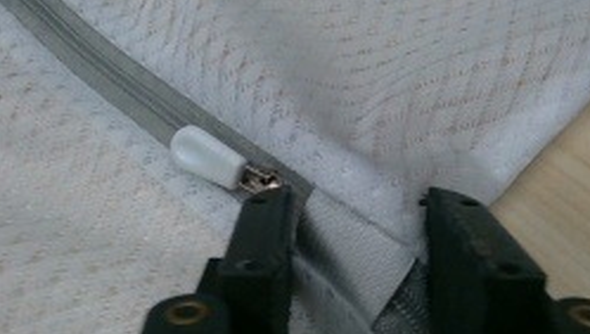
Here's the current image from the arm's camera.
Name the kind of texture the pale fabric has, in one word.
Mesh
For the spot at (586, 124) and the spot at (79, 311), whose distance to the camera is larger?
The spot at (586, 124)
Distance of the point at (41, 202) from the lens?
10.6 cm
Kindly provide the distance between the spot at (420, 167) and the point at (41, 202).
7.9 cm
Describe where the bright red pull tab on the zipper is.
The zipper's pull tab is white rather than red, and it is on the zipper just above the left gripper finger.
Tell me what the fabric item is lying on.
The fabric item is lying on a light wood-look surface.
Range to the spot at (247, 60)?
12.9 cm
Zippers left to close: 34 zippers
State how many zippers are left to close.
There are 34 zippers left to close.
